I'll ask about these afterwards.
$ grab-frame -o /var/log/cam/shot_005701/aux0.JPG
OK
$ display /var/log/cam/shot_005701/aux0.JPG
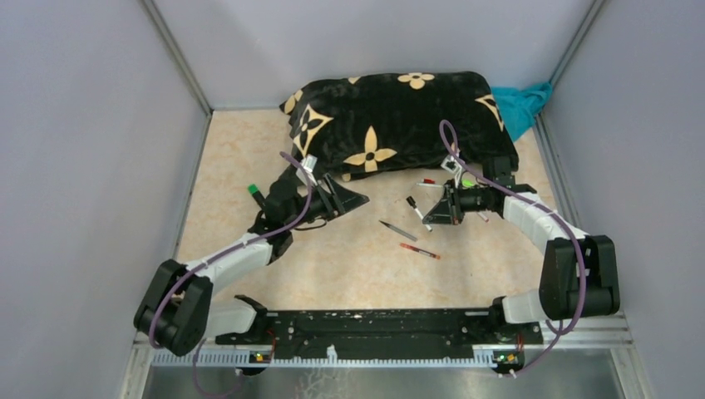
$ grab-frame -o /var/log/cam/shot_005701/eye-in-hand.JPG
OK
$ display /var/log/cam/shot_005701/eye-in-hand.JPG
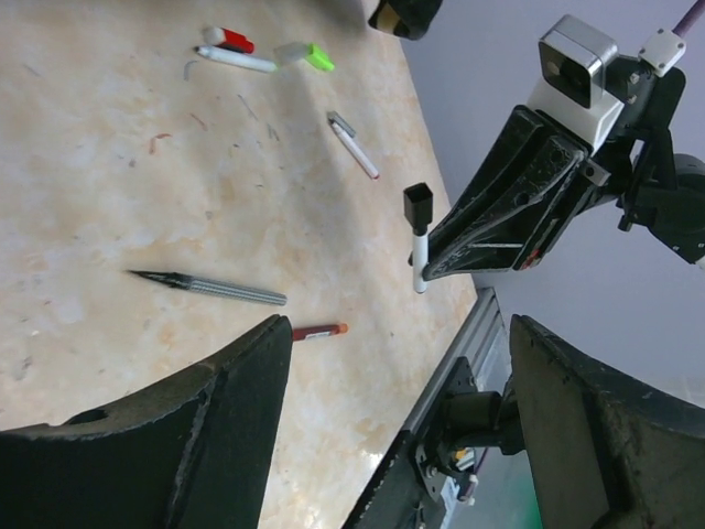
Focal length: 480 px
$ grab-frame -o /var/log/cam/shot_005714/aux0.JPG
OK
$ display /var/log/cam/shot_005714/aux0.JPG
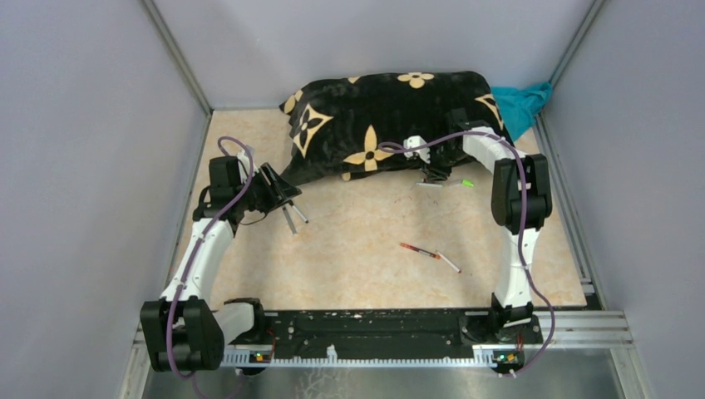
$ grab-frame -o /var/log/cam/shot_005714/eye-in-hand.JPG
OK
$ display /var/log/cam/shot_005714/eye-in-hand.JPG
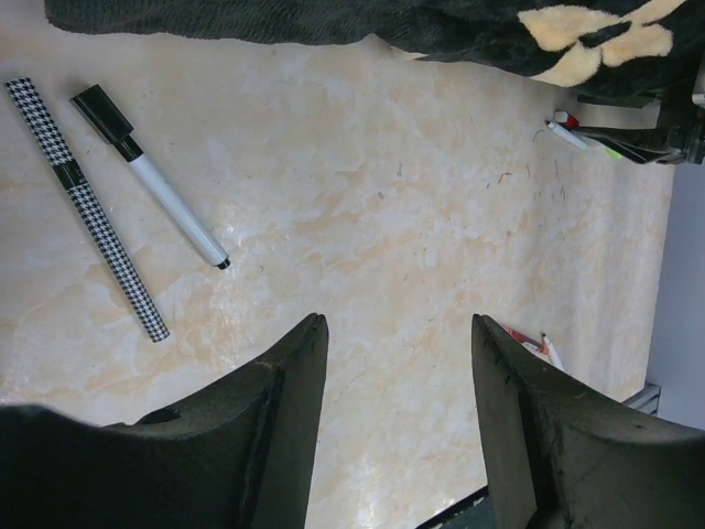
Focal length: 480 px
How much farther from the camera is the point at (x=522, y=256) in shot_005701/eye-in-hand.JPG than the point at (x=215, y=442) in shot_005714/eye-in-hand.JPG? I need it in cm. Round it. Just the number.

27

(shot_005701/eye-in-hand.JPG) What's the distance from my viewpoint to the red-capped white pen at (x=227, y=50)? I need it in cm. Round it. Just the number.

36

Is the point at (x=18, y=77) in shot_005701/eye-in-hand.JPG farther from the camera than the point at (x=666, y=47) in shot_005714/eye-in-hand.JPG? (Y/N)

N

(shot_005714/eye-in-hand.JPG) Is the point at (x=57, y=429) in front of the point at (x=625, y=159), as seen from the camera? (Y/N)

Y

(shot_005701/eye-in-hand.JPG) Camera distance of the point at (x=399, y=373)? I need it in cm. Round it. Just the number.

50

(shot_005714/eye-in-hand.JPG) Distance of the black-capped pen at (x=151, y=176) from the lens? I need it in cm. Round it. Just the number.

24

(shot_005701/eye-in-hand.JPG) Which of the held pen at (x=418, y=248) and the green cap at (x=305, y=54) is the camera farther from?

green cap

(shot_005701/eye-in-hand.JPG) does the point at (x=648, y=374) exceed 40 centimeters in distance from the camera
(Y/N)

Y

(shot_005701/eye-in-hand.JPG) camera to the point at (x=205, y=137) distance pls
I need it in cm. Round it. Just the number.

34

